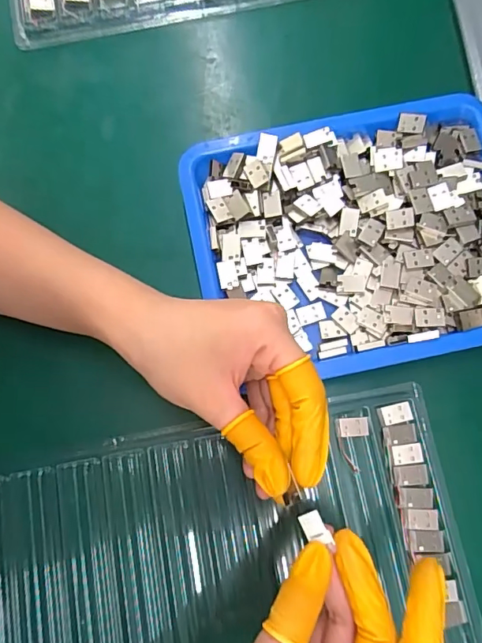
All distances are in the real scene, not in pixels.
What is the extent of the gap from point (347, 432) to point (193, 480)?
10.0 centimetres

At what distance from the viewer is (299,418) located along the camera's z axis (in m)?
0.221

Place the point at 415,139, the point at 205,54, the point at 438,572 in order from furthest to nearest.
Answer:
the point at 205,54, the point at 415,139, the point at 438,572

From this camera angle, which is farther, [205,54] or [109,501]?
[205,54]

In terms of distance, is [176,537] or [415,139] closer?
[176,537]

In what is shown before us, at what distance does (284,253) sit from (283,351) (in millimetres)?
119

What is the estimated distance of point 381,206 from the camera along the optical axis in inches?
12.29

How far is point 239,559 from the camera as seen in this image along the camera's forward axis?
287 millimetres

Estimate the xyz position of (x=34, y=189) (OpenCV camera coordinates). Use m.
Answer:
(-0.150, -0.095, 0.358)

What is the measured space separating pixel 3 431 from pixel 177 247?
0.166 meters

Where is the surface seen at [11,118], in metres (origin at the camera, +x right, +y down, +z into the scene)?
(-0.172, -0.151, 0.371)

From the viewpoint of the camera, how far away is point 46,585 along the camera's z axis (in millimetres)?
292

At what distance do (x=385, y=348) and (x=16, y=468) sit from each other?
23.7 centimetres

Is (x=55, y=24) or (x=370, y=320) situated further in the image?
(x=55, y=24)

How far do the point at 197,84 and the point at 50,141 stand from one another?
11.8 cm

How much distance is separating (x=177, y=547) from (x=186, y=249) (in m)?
0.195

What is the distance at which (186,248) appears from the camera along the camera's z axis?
13.36 inches

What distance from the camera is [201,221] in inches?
12.74

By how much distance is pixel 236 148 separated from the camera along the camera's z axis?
330 mm

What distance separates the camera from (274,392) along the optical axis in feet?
0.790

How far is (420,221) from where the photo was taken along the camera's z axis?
0.304 metres

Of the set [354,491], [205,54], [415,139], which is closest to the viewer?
[354,491]

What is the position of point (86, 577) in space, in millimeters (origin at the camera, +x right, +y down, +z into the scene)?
(-95, 157, 293)
